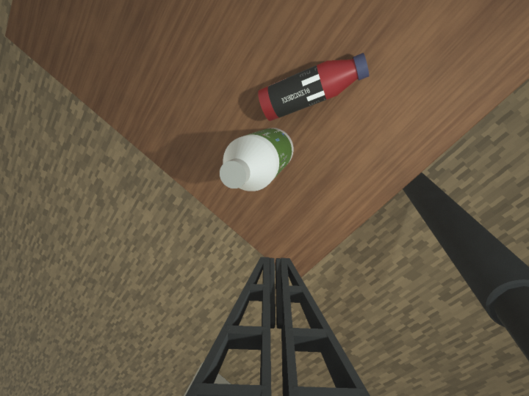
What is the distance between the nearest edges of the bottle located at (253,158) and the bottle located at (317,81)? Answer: 0.011 m
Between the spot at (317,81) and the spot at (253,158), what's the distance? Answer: 0.143 m
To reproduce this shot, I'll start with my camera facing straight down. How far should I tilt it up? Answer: 24°
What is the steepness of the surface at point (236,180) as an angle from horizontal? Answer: 0°
